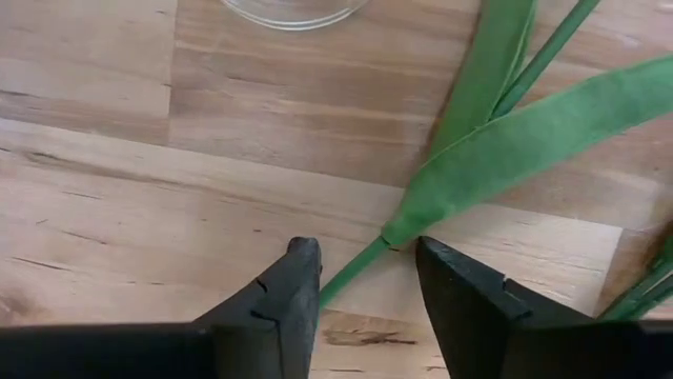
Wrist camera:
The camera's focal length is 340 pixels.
Input: How far to the side of the end effector does the green stem at pixel (358, 266) lie?
Output: left by 0.7 cm
